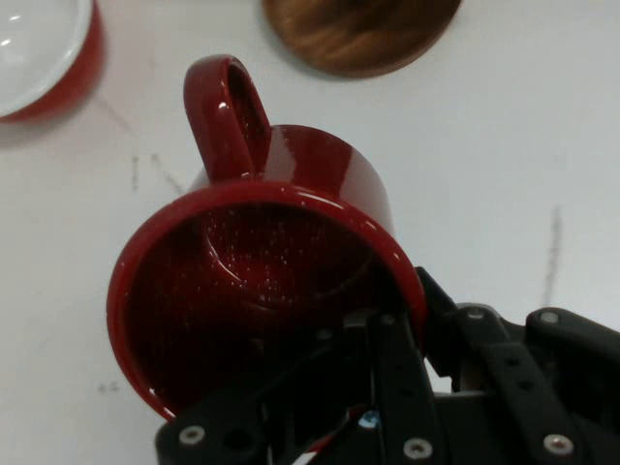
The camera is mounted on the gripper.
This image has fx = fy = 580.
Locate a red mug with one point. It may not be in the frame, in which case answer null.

(x=281, y=271)

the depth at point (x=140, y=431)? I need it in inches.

15.3

